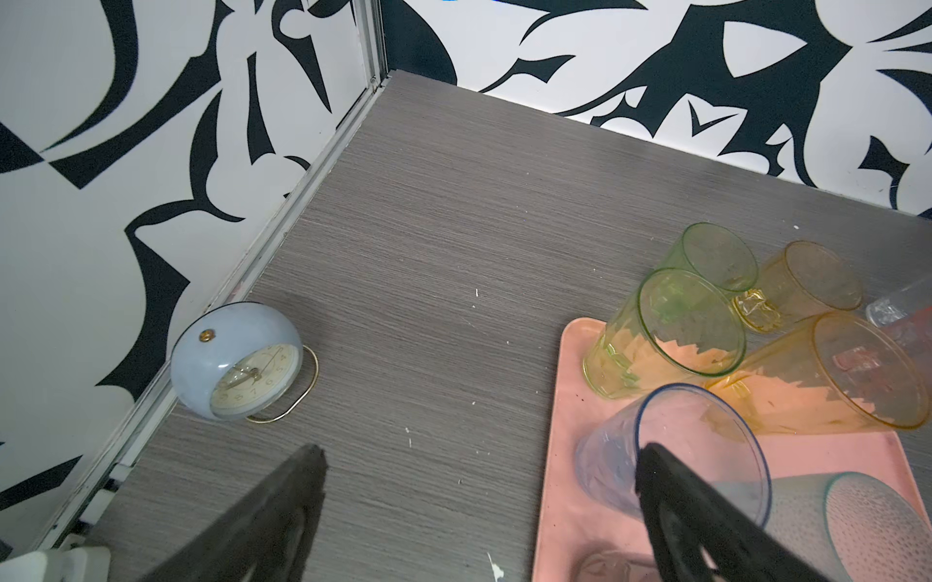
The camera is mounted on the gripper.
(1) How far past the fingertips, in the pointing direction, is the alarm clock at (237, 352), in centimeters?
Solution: 13.7 centimeters.
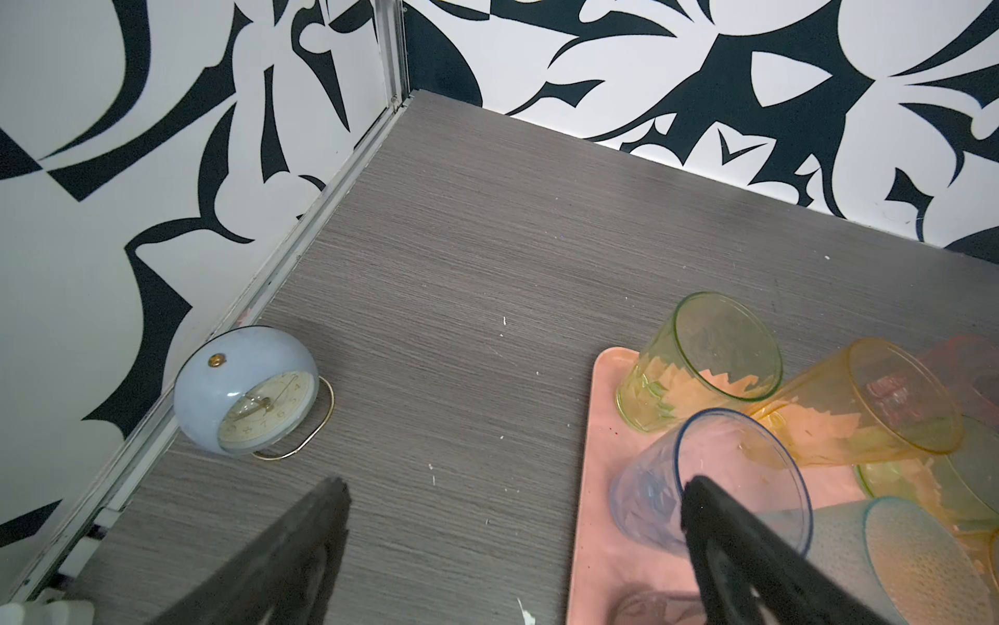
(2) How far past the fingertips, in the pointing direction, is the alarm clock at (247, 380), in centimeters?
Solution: 13.4 centimeters.
